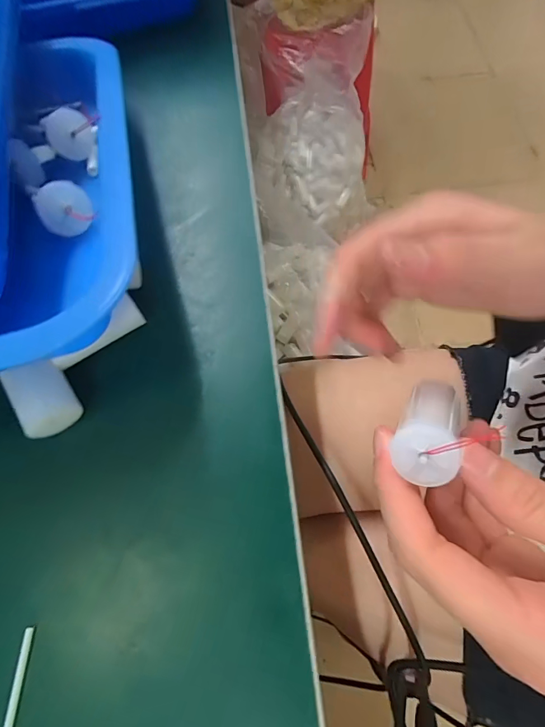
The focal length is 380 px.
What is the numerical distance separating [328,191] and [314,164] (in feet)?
0.313

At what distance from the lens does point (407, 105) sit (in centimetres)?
144.9

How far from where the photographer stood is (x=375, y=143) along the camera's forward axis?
1.571 metres

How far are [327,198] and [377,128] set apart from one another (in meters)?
0.891

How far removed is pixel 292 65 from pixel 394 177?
1155 mm

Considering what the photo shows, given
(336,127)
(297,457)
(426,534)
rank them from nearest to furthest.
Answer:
(426,534), (297,457), (336,127)

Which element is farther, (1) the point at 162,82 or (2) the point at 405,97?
(2) the point at 405,97

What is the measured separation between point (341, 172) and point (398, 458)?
33.93 inches

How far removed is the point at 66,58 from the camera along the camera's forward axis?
216mm

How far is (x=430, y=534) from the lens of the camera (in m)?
0.117

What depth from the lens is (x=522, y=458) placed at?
276 mm

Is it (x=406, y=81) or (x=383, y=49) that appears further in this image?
(x=406, y=81)

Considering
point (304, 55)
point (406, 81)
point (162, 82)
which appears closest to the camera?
point (162, 82)

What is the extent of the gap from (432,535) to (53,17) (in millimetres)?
337

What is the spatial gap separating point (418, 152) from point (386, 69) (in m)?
0.525

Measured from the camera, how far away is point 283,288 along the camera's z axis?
1.901ft

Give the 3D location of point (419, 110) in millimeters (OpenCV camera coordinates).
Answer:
(576, -994, 1489)

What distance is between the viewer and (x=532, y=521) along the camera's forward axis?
0.117m

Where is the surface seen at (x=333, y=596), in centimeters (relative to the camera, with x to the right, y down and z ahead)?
(5.1, 19.7, 32.1)

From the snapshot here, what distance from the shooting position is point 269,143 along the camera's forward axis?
844mm

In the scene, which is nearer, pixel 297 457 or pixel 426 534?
pixel 426 534

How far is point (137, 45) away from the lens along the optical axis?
0.800 ft

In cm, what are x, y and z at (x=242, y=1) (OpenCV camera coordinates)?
(-6.1, -72.0, 75.5)
